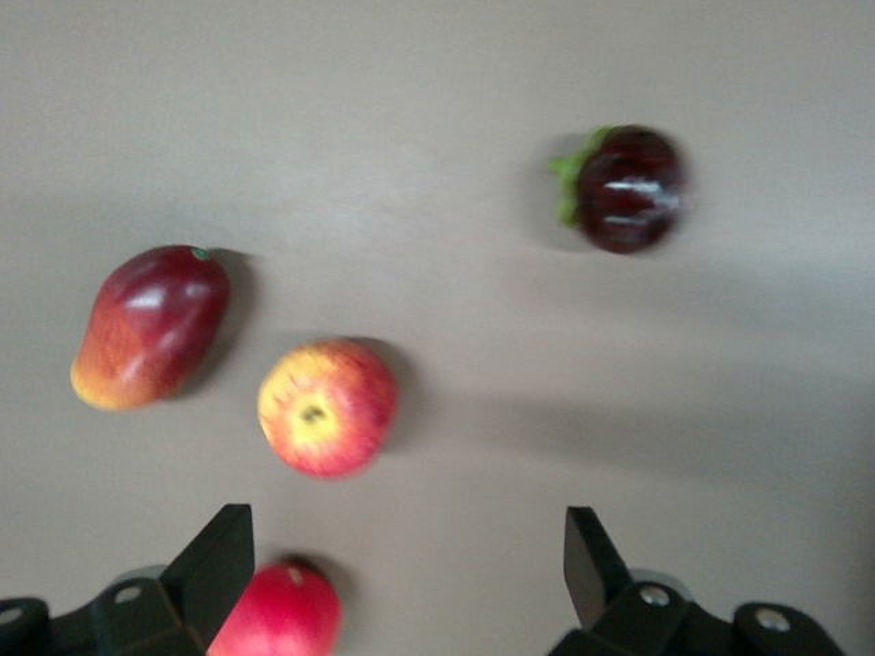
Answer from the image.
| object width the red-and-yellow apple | 2.7in. |
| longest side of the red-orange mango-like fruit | 4.1in. |
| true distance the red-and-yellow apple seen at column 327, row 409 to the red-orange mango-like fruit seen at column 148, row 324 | 4.4in. |
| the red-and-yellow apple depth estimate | 10.7in. |
